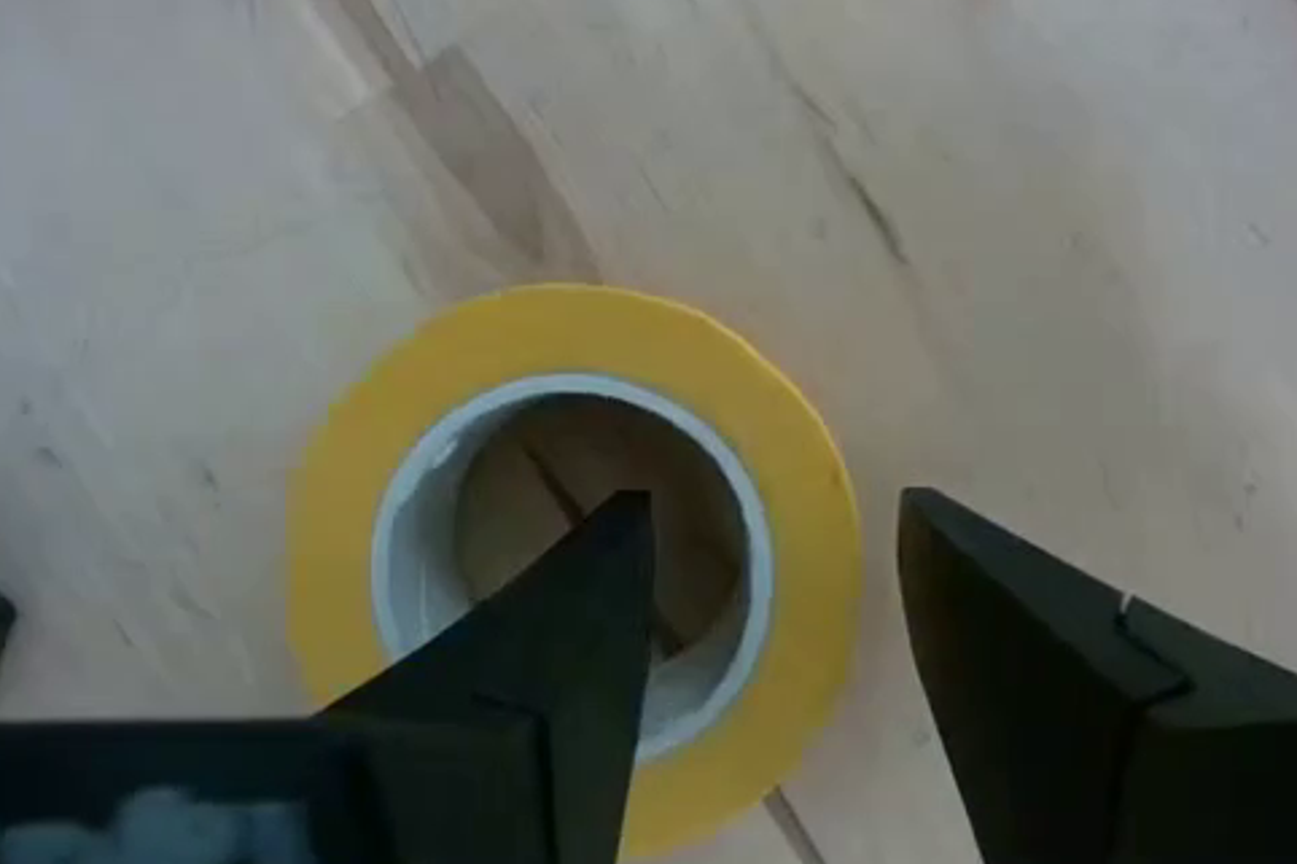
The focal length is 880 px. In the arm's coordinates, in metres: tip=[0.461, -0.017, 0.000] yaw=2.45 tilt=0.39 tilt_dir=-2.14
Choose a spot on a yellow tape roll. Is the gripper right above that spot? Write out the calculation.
Yellow tape roll: at (797, 528)
Going straight down, the gripper lands at: (800, 543)
Error right in the picture ≈ -0.001 m
Error up in the picture ≈ 0.003 m
Picture right, in the arm's axes = (cos(yaw), sin(yaw)) = (cos(2.45), sin(2.45)) = (-0.770, 0.638)
Picture up, in the arm's axes = (-sin(yaw), cos(yaw)) = (-0.638, -0.770)
Move = error right × picture right + error up × picture up = -0.001 × (-0.770, 0.638) + 0.003 × (-0.638, -0.770) = (-0.001, -0.003) m
Target = tip + move = (0.461, -0.017) + (-0.001, -0.003) = (0.460, -0.020) m
Length of the move = √((-0.001)² + (-0.003)²) = 0.003 m
Lined up (within 0.02 m)? 0.003 < 0.02, so yes
